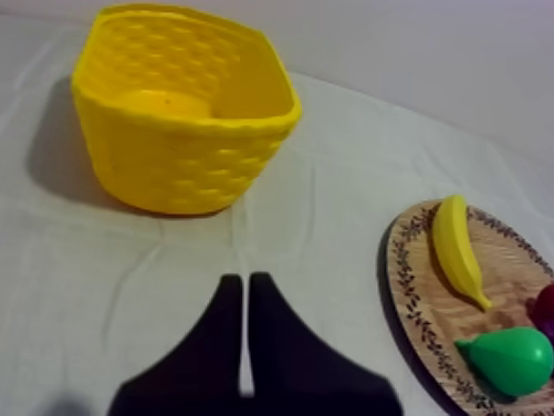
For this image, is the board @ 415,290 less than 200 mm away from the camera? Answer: No.
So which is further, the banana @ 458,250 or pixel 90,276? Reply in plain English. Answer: The banana @ 458,250, by depth.
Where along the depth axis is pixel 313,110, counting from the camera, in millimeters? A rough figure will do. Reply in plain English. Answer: Close to 633 mm.
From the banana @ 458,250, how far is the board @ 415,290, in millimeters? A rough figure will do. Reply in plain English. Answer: Around 70 mm, point to point.
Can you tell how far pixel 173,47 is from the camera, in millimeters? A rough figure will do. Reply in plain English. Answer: Close to 462 mm.
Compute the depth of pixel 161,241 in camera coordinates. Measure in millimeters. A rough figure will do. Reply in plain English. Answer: 359 mm or so.
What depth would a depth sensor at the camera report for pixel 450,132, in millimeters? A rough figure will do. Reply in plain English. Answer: Maybe 773 mm.
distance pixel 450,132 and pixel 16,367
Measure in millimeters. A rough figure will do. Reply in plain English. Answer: roughly 786 mm
